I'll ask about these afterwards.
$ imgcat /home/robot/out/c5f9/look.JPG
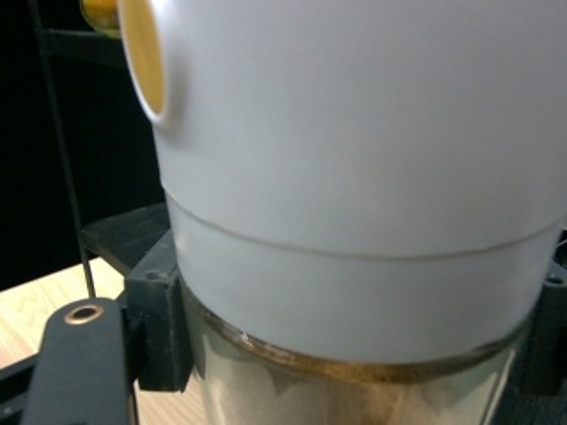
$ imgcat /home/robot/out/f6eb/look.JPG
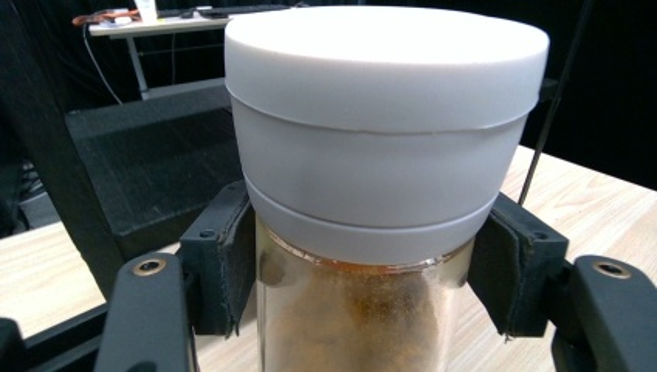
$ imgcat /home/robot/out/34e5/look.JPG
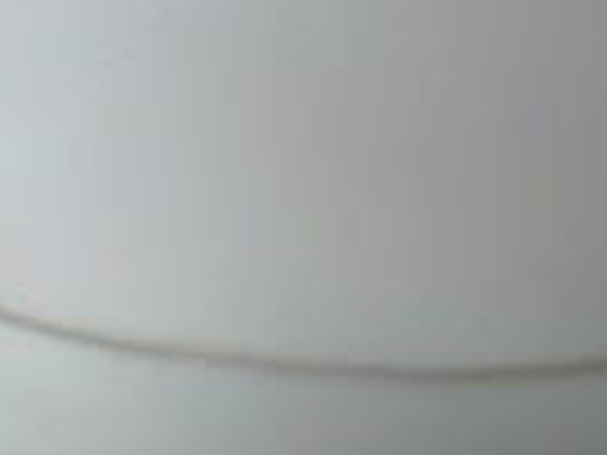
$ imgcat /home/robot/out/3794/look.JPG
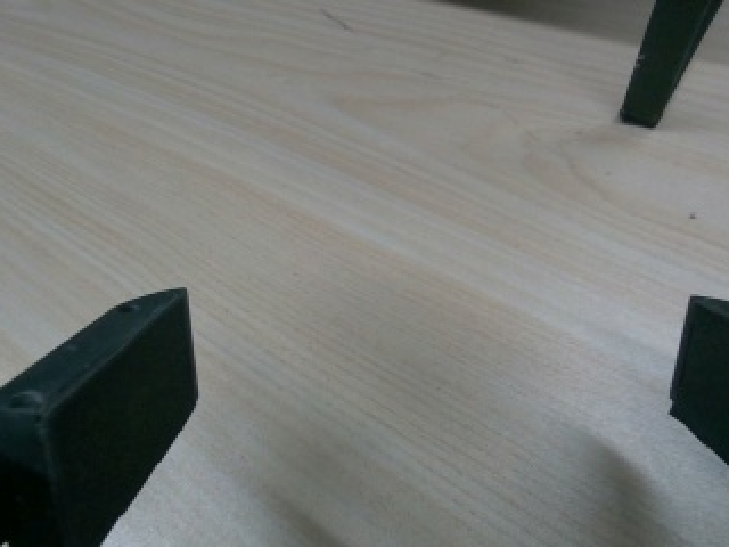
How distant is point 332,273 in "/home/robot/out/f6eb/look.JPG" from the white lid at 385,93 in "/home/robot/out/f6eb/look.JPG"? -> 40 mm
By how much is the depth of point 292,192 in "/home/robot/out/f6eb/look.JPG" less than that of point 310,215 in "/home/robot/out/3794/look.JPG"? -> 116 mm
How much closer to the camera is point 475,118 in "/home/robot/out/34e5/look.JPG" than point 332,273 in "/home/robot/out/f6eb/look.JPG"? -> 28 mm
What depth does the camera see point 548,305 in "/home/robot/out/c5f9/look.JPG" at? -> 70 mm
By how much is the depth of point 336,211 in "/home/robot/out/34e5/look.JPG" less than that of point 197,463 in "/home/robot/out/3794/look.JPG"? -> 82 mm
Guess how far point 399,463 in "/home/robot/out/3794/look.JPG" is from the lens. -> 122 mm
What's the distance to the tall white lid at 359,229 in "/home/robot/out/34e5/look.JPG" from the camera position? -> 46 mm
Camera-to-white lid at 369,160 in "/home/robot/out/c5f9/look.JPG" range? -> 43 mm
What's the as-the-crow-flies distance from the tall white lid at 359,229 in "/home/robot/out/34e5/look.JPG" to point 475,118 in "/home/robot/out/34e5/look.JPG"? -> 7 mm
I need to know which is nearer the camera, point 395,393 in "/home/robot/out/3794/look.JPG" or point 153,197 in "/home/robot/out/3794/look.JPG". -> Point 395,393 in "/home/robot/out/3794/look.JPG"
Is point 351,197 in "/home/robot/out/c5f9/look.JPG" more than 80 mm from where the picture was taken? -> No
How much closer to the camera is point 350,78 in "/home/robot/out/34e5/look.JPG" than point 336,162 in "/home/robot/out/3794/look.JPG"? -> 157 mm
